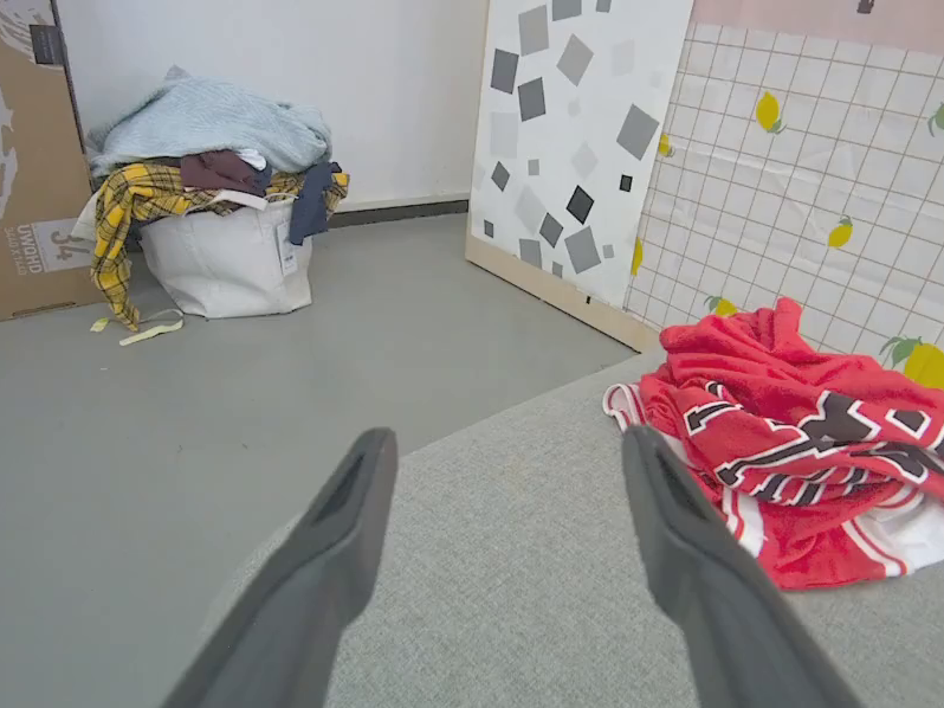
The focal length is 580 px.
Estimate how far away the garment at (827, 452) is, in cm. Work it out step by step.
Actual size ≈ 17.7 cm
Opposite edges: (698, 323), (935, 560)
Apparent size = √((935 - 698)² + (560 - 323)²) = 335 px
Distance = focal length × actual size / apparent size = 580 × 17.7 / 335 = 30.6 cm
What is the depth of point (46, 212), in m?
1.10
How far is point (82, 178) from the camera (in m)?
1.11
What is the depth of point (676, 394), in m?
0.33
